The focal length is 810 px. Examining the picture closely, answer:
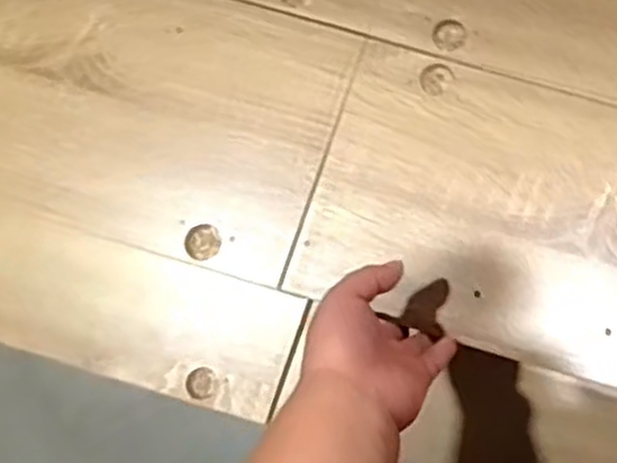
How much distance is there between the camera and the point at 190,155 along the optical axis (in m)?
0.619

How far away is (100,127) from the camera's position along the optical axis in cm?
64.1

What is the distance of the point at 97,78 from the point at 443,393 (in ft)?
1.199

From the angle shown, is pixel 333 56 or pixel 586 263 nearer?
pixel 586 263

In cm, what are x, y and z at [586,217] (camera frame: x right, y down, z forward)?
(19.8, -0.9, 55.4)

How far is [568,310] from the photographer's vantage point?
55.1 cm

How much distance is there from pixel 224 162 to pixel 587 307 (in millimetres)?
282

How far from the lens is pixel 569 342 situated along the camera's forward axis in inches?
21.65

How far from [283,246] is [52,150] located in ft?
0.602

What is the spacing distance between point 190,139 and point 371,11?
0.532 feet

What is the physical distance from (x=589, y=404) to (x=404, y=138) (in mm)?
277

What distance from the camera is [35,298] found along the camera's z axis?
0.765 metres

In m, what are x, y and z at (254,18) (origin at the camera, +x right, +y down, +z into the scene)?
(-0.038, -0.161, 0.624)

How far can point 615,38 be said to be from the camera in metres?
0.558

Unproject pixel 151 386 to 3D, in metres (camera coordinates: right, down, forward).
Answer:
(-0.121, 0.125, 0.727)

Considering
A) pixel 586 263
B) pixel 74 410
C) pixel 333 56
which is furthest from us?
pixel 74 410

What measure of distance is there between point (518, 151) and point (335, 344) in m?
0.212

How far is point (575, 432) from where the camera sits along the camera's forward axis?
651mm

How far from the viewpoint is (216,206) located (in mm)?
612

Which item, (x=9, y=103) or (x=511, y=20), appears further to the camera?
(x=9, y=103)

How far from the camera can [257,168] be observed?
1.998 ft

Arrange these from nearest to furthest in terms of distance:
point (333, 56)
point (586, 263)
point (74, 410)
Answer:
1. point (586, 263)
2. point (333, 56)
3. point (74, 410)

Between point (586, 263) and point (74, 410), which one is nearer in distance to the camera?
point (586, 263)
